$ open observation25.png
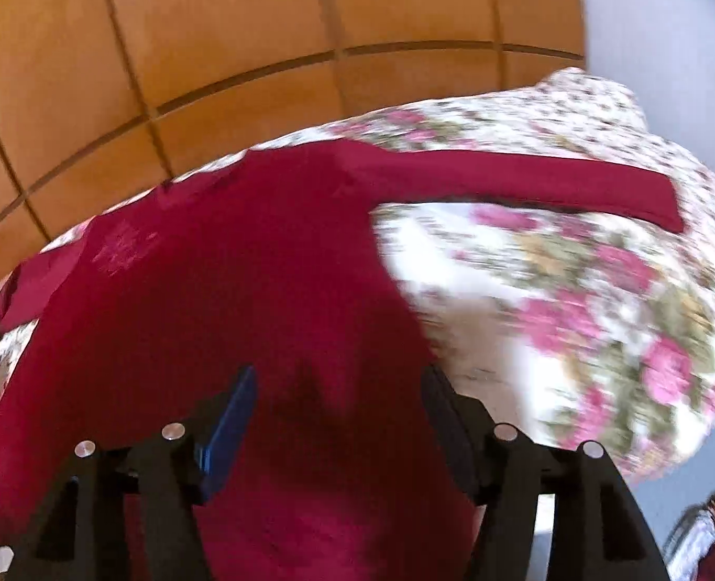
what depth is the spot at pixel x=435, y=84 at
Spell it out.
Five hundred ninety-two millimetres
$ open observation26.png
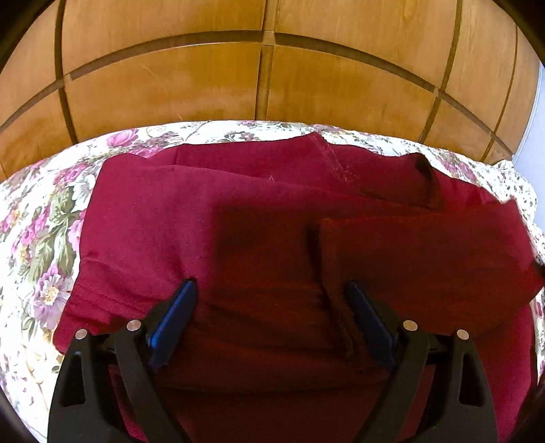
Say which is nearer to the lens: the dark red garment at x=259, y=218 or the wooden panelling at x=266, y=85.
The dark red garment
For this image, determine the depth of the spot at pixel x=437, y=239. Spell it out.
One hundred twenty-six millimetres
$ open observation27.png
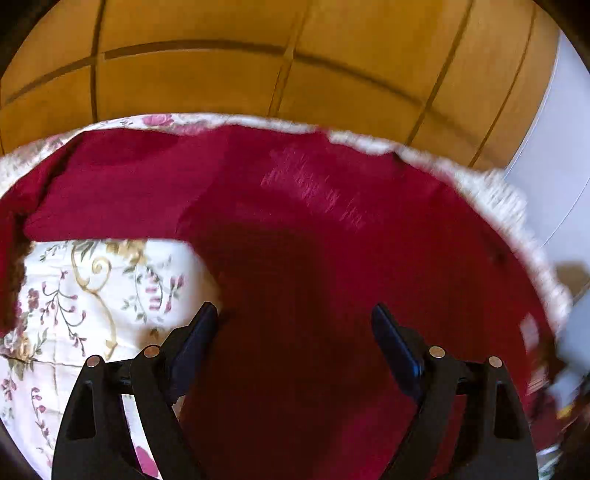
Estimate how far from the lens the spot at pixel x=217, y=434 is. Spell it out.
Eighty millimetres
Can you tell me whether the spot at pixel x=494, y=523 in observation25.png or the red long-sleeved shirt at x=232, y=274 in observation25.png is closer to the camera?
The spot at pixel x=494, y=523 in observation25.png
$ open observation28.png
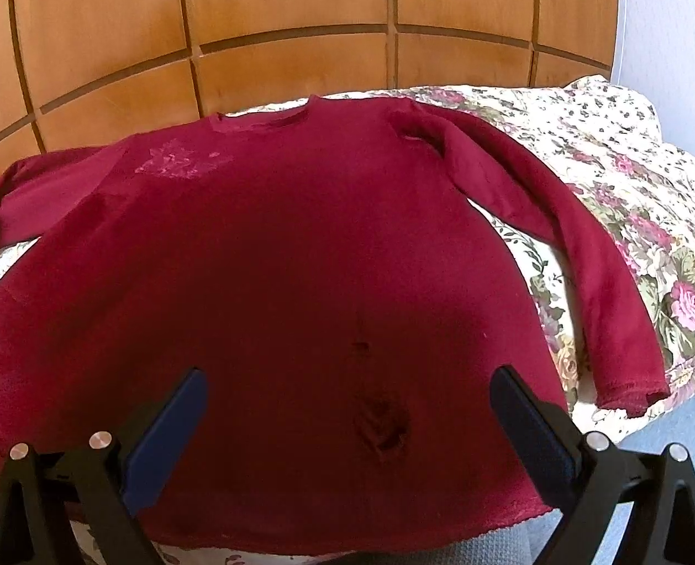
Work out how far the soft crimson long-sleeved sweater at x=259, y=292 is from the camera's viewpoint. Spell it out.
One hundred eighty-nine millimetres
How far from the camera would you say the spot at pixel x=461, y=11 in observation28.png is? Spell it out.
Five hundred sixteen millimetres
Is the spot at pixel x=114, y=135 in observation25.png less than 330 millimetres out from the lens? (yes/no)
No
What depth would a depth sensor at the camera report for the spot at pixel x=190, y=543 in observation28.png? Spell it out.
One hundred five millimetres
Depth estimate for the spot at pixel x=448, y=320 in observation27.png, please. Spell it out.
One hundred fifty-six millimetres
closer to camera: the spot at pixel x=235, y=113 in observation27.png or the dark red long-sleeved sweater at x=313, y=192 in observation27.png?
The dark red long-sleeved sweater at x=313, y=192 in observation27.png
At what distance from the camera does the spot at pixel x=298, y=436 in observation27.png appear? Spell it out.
Eighty-nine millimetres
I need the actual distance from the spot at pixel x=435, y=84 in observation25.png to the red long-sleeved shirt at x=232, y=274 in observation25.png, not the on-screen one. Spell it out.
Six hundred twenty-five millimetres
